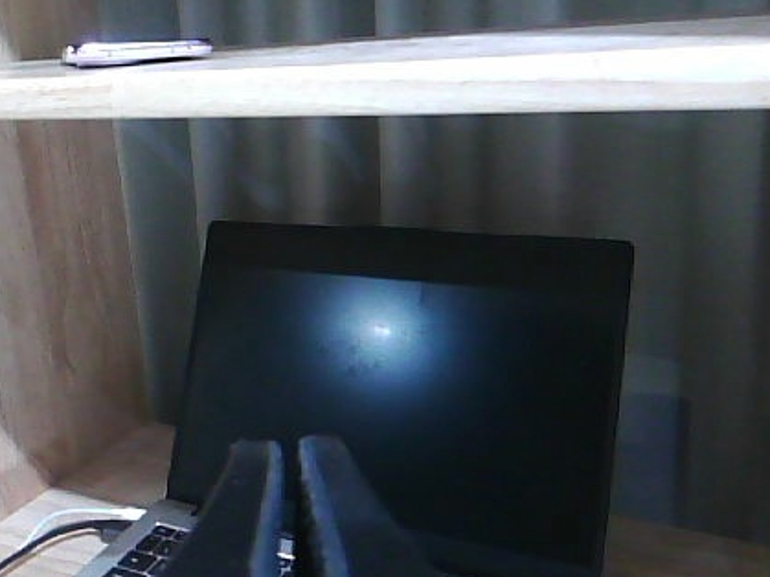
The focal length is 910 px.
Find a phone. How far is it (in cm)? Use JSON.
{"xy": [166, 50], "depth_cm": 46.0}
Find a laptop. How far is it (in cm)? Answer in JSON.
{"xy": [460, 355], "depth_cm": 58.3}
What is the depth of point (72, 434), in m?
0.76
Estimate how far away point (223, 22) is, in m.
0.78
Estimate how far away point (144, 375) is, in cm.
83.9
